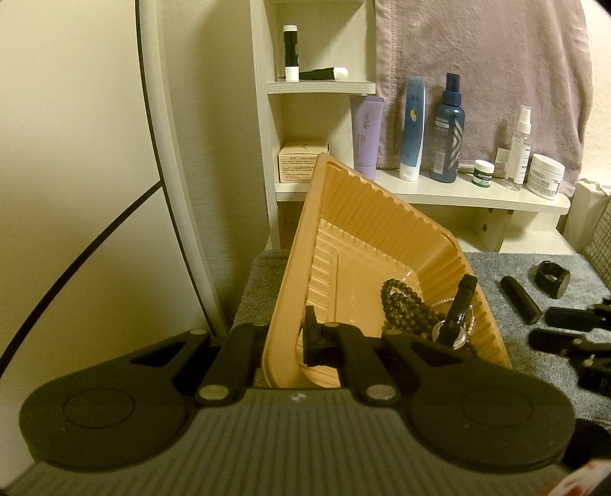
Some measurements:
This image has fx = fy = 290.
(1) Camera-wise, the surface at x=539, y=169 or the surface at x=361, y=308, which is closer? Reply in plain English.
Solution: Of the surface at x=539, y=169 and the surface at x=361, y=308, the lower depth value goes to the surface at x=361, y=308.
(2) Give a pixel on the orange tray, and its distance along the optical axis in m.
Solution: x=344, y=213, 0.326 m
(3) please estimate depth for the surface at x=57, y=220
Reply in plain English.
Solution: From the look of it, the surface at x=57, y=220 is 0.203 m from the camera.
